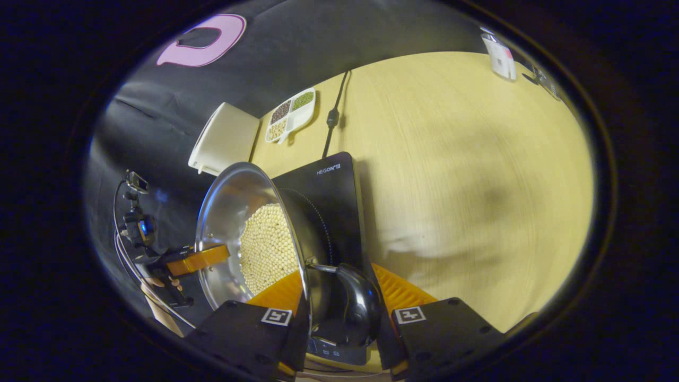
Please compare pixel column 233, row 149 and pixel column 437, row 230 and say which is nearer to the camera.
pixel column 437, row 230
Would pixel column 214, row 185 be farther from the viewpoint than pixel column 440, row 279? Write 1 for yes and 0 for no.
1
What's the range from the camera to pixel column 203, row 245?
roughly 22.2 centimeters
